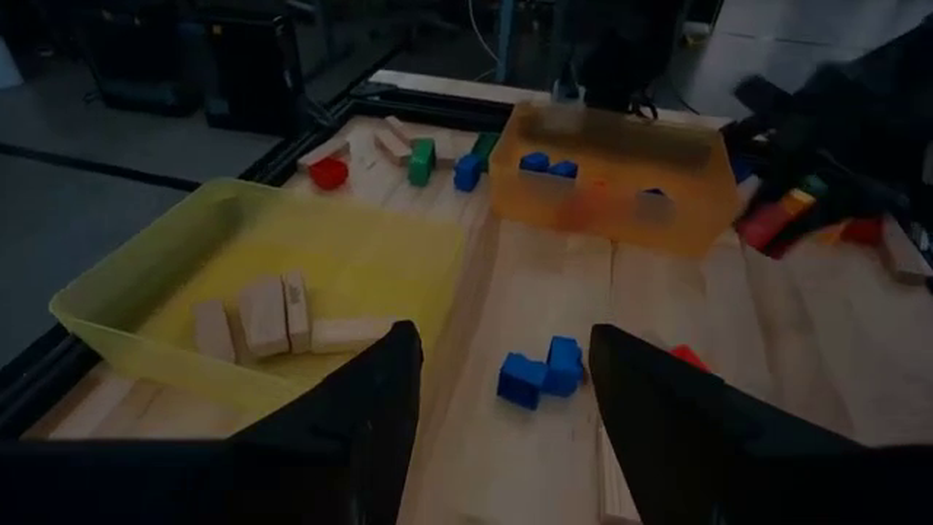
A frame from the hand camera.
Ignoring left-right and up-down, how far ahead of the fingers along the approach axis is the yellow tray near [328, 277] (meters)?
Approximately 0.319 meters
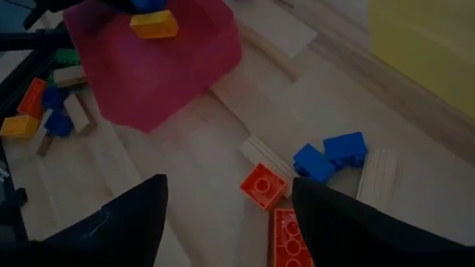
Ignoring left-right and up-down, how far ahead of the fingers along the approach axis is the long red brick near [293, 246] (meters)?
Approximately 0.094 meters
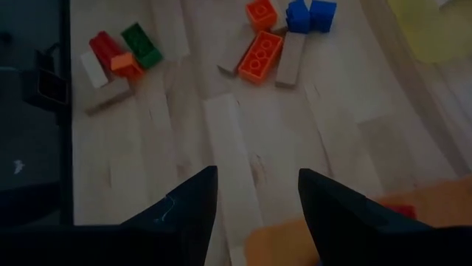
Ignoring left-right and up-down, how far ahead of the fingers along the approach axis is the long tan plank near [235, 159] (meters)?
Approximately 0.171 meters
